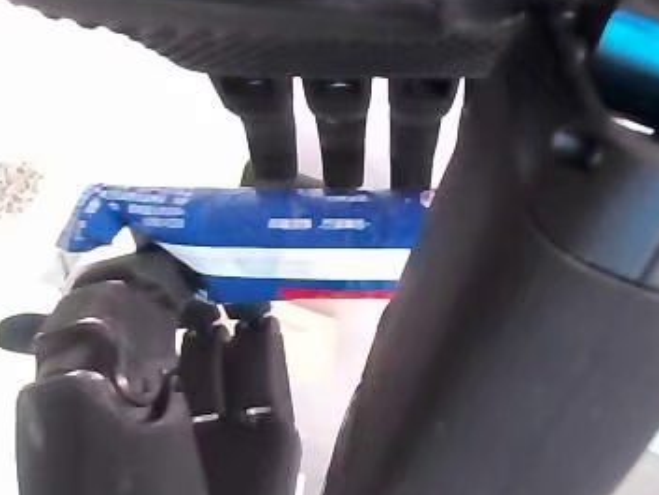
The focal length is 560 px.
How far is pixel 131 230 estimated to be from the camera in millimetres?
153

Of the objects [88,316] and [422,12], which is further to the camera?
[88,316]

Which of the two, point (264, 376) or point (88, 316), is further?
point (264, 376)

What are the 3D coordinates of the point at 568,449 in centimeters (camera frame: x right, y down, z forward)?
(2.5, 2.1, 5.7)

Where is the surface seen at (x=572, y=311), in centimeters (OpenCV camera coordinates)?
(2.2, 0.6, 4.8)

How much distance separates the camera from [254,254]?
148 mm

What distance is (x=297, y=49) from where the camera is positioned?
3.10 inches

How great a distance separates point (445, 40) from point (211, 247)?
9.7 centimetres

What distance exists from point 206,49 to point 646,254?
0.059 metres

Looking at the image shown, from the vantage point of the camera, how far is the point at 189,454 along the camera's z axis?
0.427ft

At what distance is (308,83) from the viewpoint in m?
0.121

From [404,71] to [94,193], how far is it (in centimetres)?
10.1

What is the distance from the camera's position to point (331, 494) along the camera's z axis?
0.079 metres

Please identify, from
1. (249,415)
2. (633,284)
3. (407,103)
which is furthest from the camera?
(249,415)

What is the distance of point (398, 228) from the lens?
138 millimetres

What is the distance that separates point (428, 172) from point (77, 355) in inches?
3.43

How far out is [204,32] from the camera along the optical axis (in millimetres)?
69

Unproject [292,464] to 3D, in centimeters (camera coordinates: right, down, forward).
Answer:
(-1.0, 6.5, 17.5)

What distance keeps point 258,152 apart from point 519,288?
10.3cm

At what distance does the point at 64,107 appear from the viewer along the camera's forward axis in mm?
469

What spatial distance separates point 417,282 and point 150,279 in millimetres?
95

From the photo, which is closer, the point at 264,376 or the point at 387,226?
the point at 387,226

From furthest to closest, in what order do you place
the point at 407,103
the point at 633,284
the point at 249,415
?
the point at 249,415
the point at 407,103
the point at 633,284
